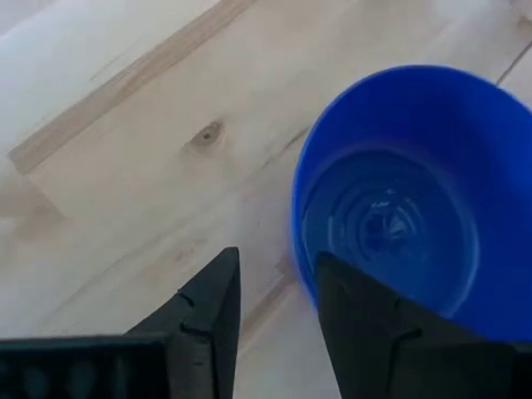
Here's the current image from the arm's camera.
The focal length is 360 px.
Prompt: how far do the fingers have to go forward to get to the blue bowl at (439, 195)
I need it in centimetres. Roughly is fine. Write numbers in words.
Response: Seven centimetres

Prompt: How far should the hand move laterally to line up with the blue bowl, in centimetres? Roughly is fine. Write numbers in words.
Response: Right: eight centimetres

